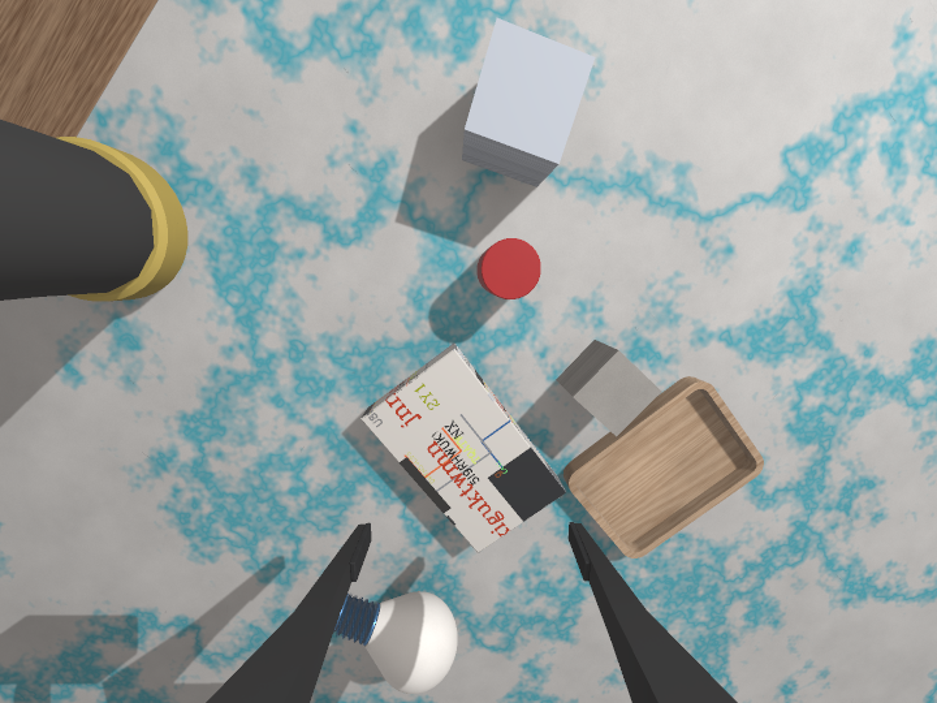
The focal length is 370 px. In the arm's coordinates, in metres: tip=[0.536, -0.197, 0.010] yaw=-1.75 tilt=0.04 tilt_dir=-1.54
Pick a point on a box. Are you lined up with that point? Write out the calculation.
Box: at (463, 449)
Where the gripper would land: (464, 457)
Gap right in the image ≈ -0.001 m
Gap up in the image ≈ 0.006 m
Image right, in the arm's axes = (cos(yaw), sin(yaw)) = (cos(-1.75), sin(-1.75)) = (-0.178, -0.984)
Image up, in the arm's axes = (-sin(yaw), cos(yaw)) = (0.984, -0.178)
Move = gap right · image right + gap up · image up = -0.001 · (-0.178, -0.984) + 0.006 · (0.984, -0.178) = (0.006, 0.000) m
New position = tip + move = (0.536, -0.197) + (0.006, 0.000) = (0.542, -0.197) m
Distance to move = √(0.006² + 0.000²) = 0.006 m
Lined up (within 0.02 m)? 0.006 < 0.02, so yes
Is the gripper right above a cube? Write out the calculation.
Cube: at (608, 385)
Where the gripper would land: (464, 457)
Gap right in the image ≈ 0.086 m
Gap up in the image ≈ 0.052 m
Image right, in the arm's axes = (cos(yaw), sin(yaw)) = (cos(-1.75), sin(-1.75)) = (-0.178, -0.984)
Image up, in the arm's axes = (-sin(yaw), cos(yaw)) = (0.984, -0.178)
Move = gap right · image right + gap up · image up = 0.086 · (-0.178, -0.984) + 0.052 · (0.984, -0.178) = (0.036, -0.094) m
New position = tip + move = (0.536, -0.197) + (0.036, -0.094) = (0.572, -0.291) m
Distance to move = √(0.036² + (-0.094)²) = 0.101 m
Lined up (within 0.02 m)? 0.101 ≥ 0.02, so no
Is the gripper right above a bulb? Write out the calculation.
Bulb: at (404, 638)
Where the gripper would land: (464, 457)
Gap right in the image ≈ -0.041 m
Gap up in the image ≈ -0.114 m
Image right, in the arm's axes = (cos(yaw), sin(yaw)) = (cos(-1.75), sin(-1.75)) = (-0.178, -0.984)
Image up, in the arm's axes = (-sin(yaw), cos(yaw)) = (0.984, -0.178)
Move = gap right · image right + gap up · image up = -0.041 · (-0.178, -0.984) + (-0.114) · (0.984, -0.178) = (-0.105, 0.061) m
New position = tip + move = (0.536, -0.197) + (-0.105, 0.061) = (0.431, -0.136) m
Distance to move = √((-0.105)² + 0.061²) = 0.121 m
Lined up (within 0.02 m)? 0.121 ≥ 0.02, so no
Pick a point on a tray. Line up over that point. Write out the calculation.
Tray: at (664, 468)
Where the gripper would land: (464, 457)
Gap right in the image ≈ 0.147 m
Gap up in the image ≈ -0.022 m
Image right, in the arm's axes = (cos(yaw), sin(yaw)) = (cos(-1.75), sin(-1.75)) = (-0.178, -0.984)
Image up, in the arm's axes = (-sin(yaw), cos(yaw)) = (0.984, -0.178)
Move = gap right · image right + gap up · image up = 0.147 · (-0.178, -0.984) + (-0.022) · (0.984, -0.178) = (-0.048, -0.141) m
New position = tip + move = (0.536, -0.197) + (-0.048, -0.141) = (0.488, -0.338) m
Distance to move = √((-0.048)² + (-0.141)²) = 0.149 m
Lined up before moving (within 0.02 m)? 0.149 ≥ 0.02, so no
